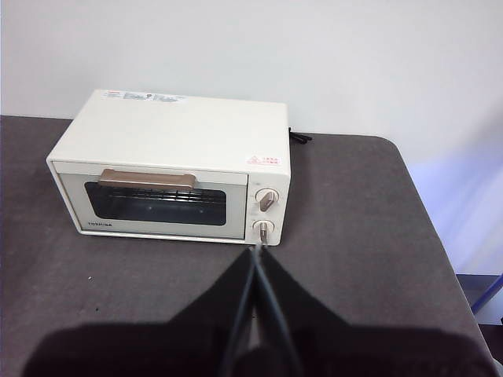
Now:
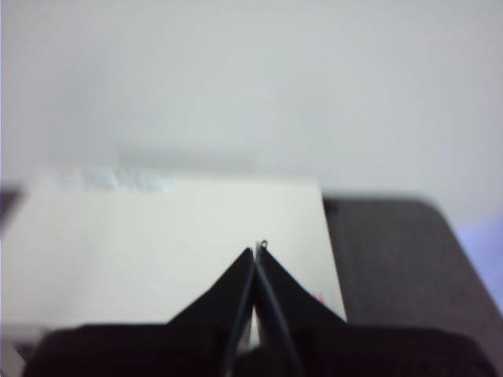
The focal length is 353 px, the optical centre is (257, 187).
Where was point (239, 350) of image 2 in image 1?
on the gripper
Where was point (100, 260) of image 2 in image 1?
[138, 138]
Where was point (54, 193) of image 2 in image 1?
[103, 102]
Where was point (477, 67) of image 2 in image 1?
[417, 22]
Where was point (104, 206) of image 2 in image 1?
[137, 111]
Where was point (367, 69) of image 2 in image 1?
[332, 23]
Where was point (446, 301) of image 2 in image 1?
[385, 201]
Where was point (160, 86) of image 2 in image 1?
[174, 35]
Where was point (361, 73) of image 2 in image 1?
[328, 26]
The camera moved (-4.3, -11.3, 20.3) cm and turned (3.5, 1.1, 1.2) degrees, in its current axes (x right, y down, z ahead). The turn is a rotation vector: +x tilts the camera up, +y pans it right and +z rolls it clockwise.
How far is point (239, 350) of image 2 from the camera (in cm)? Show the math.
Same point in image 1: it moves with the camera, so can't triangulate
Depth by eye ≈ 9.2 cm
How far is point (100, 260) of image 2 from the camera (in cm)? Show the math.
Same point in image 1: (138, 138)
Lens distortion: small
With the camera's turn undone = (138, 138) rotated by (-3.5, -1.1, -1.2) degrees = (130, 162)
Shift in y = 162 - 260 = -98 px
Pixels from centre = 162 - 187 = -25 px
Depth = (focal length × move down - pixels from centre × move ahead) / shift = (353 × (-11.3) - (-25) × 20.3) / (-98) = (-3988.9 - (-507.5)) / (-98) = -3481.4 / (-98) = 35.5 cm
